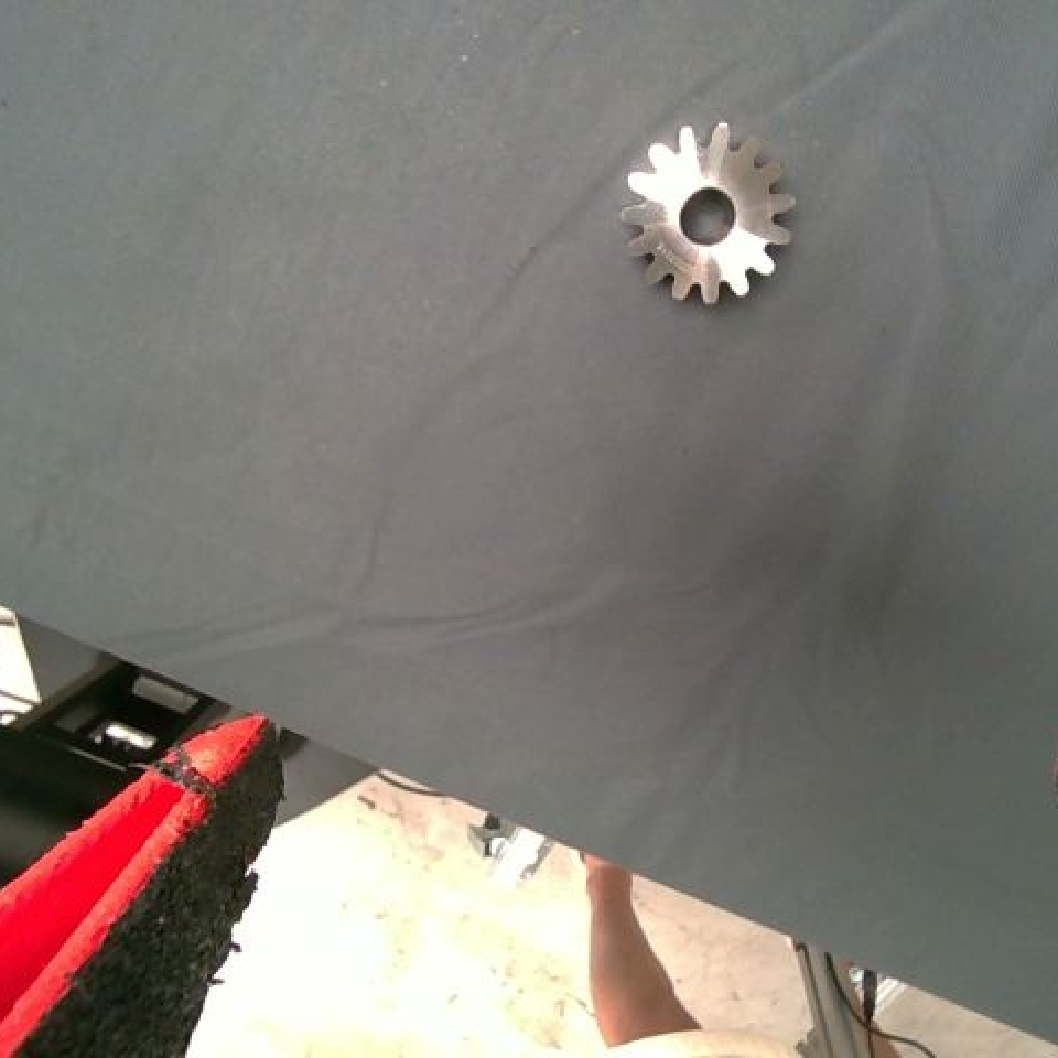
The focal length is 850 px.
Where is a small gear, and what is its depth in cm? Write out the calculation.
Location: (697, 175)
Endpoints: (669, 274), (752, 139)
Size in the image = sqrt((752 - 669)**2 + (274 - 139)**2) = 158 px
Real size ~ 4.8 cm
Distance = focal length * real size / size in the image = 850 * 4.8 / 158 = 25.8 cm
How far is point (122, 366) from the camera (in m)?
0.299
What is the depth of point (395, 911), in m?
1.650
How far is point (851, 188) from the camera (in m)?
0.274
